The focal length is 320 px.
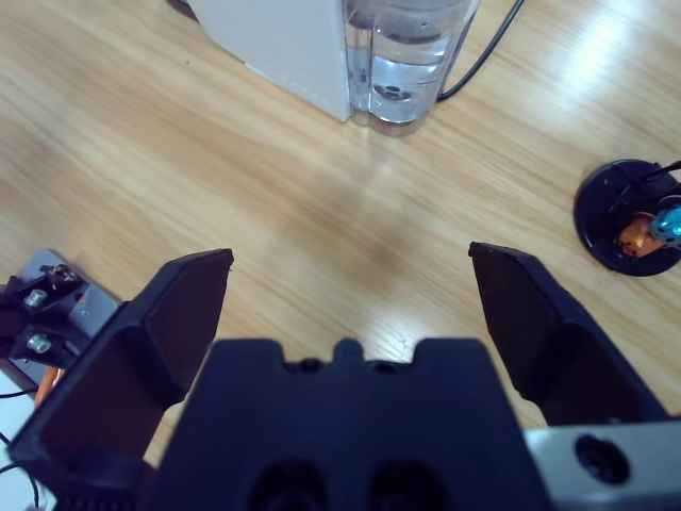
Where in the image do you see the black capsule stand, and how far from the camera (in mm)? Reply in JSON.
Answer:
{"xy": [598, 203], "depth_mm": 290}

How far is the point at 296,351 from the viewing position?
0.982 ft

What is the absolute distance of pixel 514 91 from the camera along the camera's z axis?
314 millimetres

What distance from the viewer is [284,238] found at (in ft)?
1.017

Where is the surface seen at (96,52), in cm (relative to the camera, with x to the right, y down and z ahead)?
(-28.0, -24.1, 33.9)

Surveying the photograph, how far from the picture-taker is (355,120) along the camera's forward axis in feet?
1.031

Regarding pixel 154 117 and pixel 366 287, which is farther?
pixel 154 117

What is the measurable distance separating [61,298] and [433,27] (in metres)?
0.371

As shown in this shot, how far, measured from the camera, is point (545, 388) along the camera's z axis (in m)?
0.086

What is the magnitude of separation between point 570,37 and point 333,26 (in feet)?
0.903

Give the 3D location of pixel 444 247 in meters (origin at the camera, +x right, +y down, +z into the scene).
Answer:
(0.091, -0.021, 0.302)

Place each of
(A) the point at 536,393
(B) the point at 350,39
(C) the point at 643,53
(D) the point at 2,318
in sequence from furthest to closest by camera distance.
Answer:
(C) the point at 643,53 > (D) the point at 2,318 > (B) the point at 350,39 > (A) the point at 536,393

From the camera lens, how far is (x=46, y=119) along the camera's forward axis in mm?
334

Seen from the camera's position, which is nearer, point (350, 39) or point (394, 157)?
point (350, 39)

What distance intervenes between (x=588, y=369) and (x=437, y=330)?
228 millimetres

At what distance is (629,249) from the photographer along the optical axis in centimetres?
26.1

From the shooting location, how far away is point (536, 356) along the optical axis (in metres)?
0.083

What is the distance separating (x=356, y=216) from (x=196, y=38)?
0.262m
